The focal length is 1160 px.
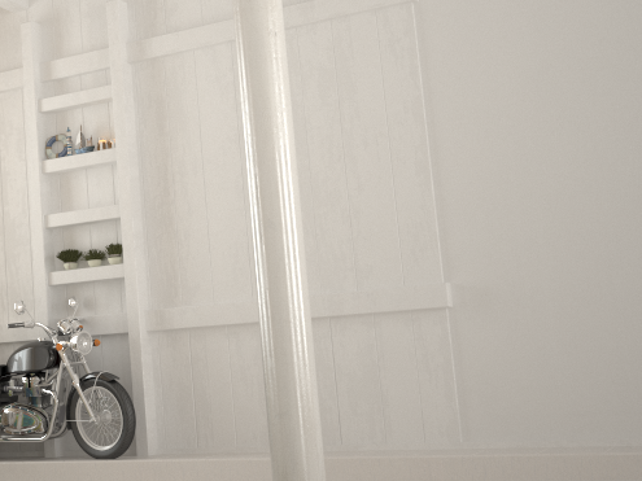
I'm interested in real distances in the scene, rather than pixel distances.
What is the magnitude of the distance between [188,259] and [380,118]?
6.11 feet

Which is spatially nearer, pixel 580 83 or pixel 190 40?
pixel 580 83

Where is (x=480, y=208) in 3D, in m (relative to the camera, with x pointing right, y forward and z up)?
(1.08, 8.56, 0.23)

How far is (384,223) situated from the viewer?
28.7 ft

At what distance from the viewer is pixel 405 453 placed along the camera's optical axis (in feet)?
27.1

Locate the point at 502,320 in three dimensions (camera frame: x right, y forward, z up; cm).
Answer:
(120, 846, -55)

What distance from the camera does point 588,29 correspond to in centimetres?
841

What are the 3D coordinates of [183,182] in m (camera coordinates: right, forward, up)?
(-1.09, 9.33, 0.47)

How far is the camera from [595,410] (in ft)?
27.0

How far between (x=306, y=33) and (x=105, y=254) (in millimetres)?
2432

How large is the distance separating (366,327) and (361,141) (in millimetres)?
1368

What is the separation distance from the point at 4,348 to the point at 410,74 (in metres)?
4.11

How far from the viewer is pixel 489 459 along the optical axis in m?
7.84

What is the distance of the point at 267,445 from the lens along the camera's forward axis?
8936 millimetres

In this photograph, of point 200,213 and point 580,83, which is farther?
point 200,213

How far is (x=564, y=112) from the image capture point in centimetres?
842

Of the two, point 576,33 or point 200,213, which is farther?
point 200,213

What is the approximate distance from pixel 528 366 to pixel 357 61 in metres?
2.50

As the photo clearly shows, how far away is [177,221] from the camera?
9.32 m

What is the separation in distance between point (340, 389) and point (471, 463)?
4.12 ft

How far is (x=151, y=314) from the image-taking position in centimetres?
927
